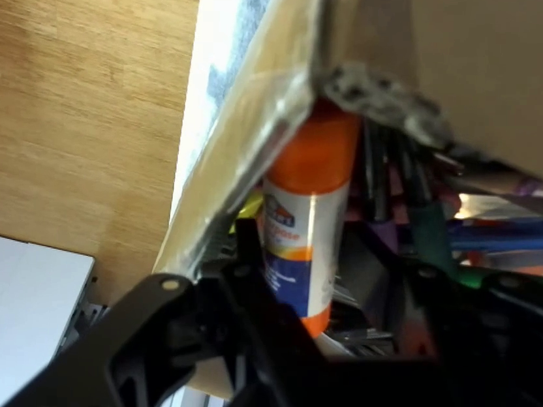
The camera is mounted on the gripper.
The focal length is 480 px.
How much distance separates the camera from the spot at 316,62? In inches, please. Leave out the unit.

3.1

How much distance separates the camera from the glue stick at 308,220? In inches, please. Leave out the unit.

5.8

How much distance separates the camera from the spot at 522,55? In inches, please. Leave out the unit.

3.9

How much distance separates the camera from the spot at 284,83? In inches, please. Leave out the unit.

3.3

How much distance separates the camera from the spot at 199,119? In inches, please. Leave out the unit.

39.1

How much distance separates the camera from the spot at 378,19? In inches, please. Leave out the unit.

3.5

Give me the depth of the spot at 351,15. In inches, please. Leave out the unit.

3.4

From this vantage point, how far off is the spot at 316,34? In inches, please. Leave out the unit.

3.2

